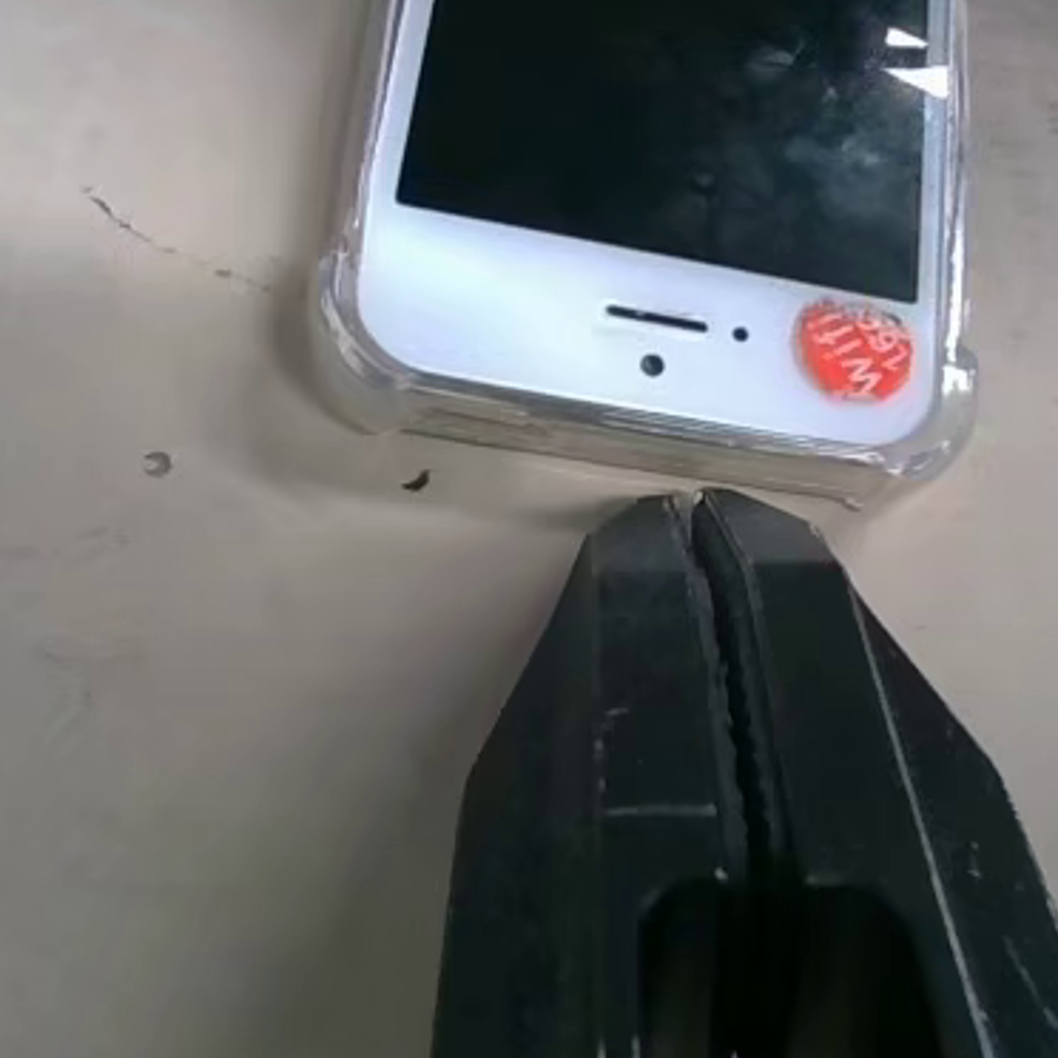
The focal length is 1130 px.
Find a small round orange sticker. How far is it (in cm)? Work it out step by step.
Pixel: (846, 348)
Opposite edges: (796, 343), (914, 363)
Size in the image = √((914 - 796)² + (363 - 343)²) = 120 px
Actual size ≈ 1.2 cm
Distance from the camera = focal length × actual size / size in the image = 1130 × 1.2 / 120 = 11.3 cm
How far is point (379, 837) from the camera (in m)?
0.091
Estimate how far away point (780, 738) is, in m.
0.065
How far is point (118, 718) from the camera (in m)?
0.090
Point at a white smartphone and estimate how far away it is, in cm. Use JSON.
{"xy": [661, 66], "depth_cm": 10.7}
